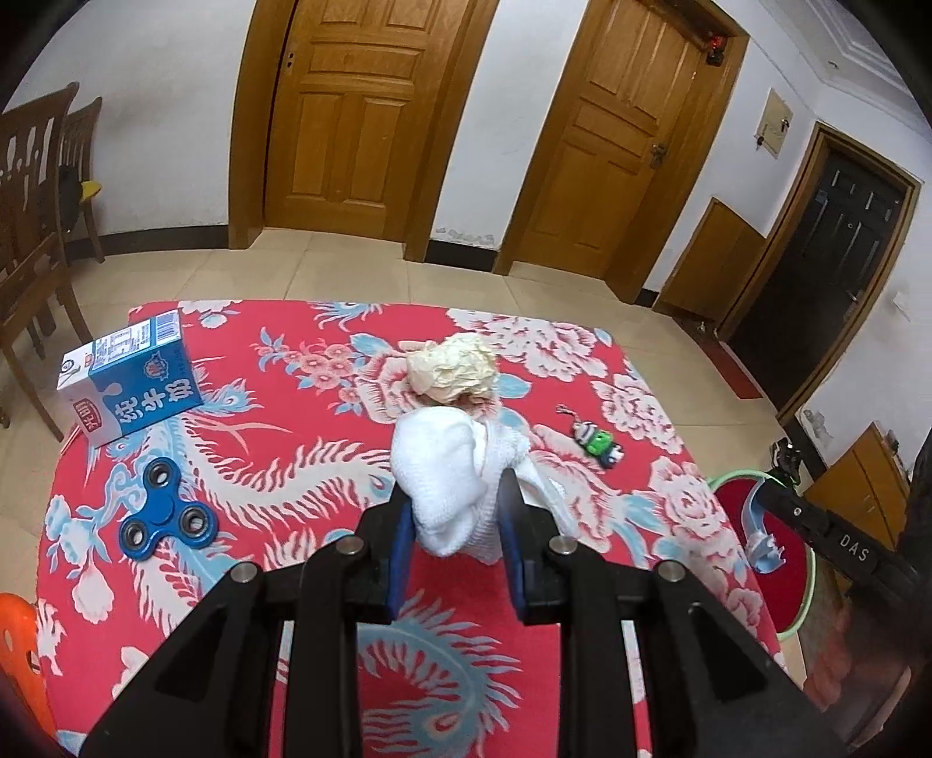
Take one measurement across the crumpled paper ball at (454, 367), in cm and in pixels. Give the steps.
True size: about 6.8 cm
Edges: (407, 370), (497, 366)
Size in pixels = sqrt((497 - 407)^2 + (370 - 366)^2) = 90 px
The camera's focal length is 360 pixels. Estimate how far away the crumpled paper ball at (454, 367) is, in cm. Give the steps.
Depth = focal length * true size / size in pixels = 360 * 6.8 / 90 = 27.2 cm
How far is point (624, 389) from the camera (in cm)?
36.6
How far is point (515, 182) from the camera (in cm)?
144.6
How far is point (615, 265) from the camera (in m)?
2.078
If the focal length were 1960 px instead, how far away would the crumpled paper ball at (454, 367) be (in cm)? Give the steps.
Depth = focal length * true size / size in pixels = 1960 * 6.8 / 90 = 148.1 cm
